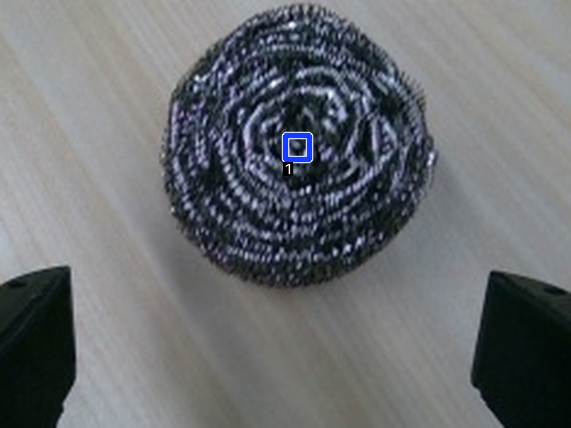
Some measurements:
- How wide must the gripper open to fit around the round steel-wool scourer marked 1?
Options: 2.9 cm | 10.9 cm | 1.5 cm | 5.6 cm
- 5.6 cm
